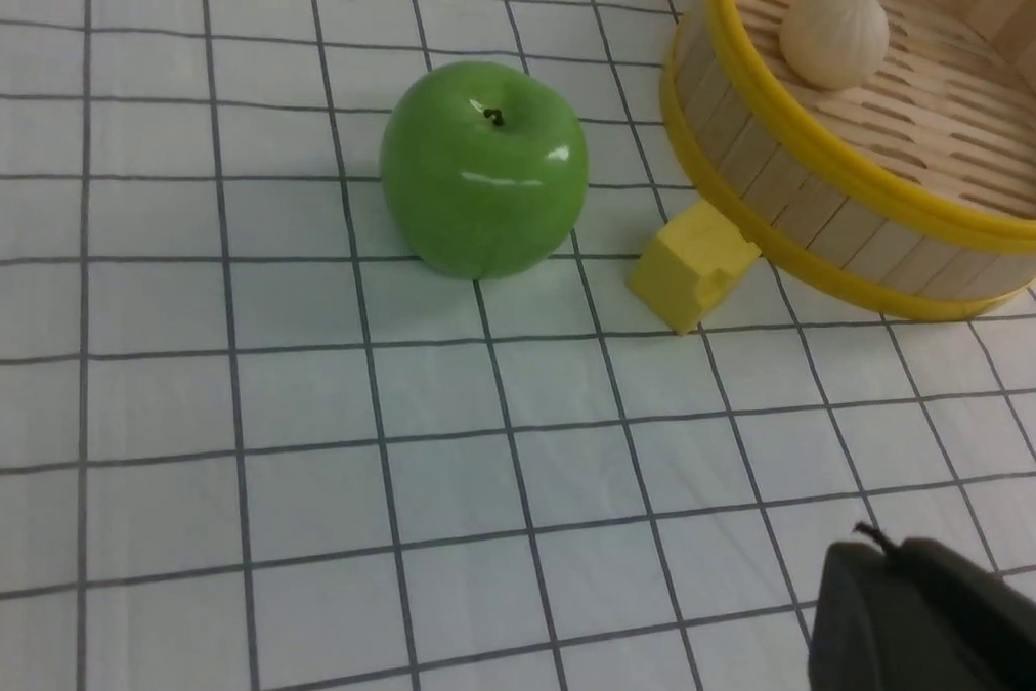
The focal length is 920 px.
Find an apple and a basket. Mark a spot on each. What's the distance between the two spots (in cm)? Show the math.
Apple: at (484, 144), depth ≈ 32.0 cm
Basket: at (1012, 149), depth ≈ 46.3 cm
Offset across the image ≈ 25.9 cm
Depth offset = 46.3 − 32.0 = 14.3 cm
Distance = √(offset across the image² + depth offset²) = √(25.9² + 14.3²) = 29.6 cm
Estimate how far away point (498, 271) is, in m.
0.36
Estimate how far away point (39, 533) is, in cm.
28.4
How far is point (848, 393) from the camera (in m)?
0.40
